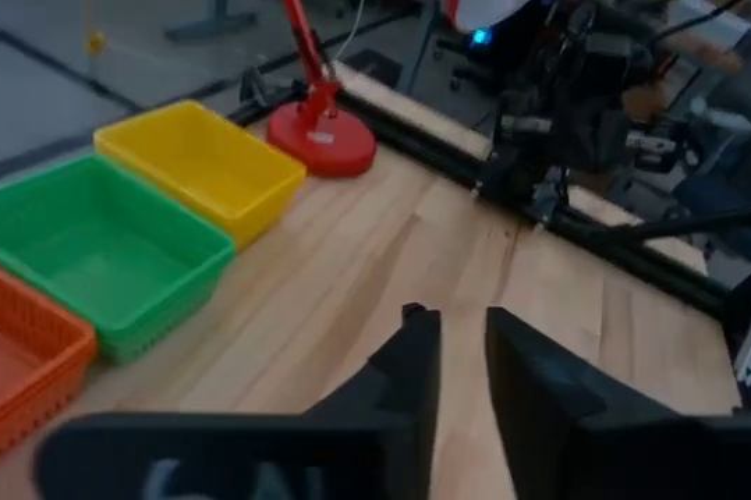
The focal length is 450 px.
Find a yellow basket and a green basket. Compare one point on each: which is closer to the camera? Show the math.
Yellow basket: pixel (219, 170), depth ≈ 49.3 cm
Green basket: pixel (105, 243), depth ≈ 38.7 cm
Comparison: 38.7 < 49.3
Answer: green basket
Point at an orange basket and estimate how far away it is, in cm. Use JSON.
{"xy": [36, 340], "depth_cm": 29.5}
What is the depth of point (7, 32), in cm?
194.5
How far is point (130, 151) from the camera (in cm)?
42.3
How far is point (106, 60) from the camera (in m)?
2.06
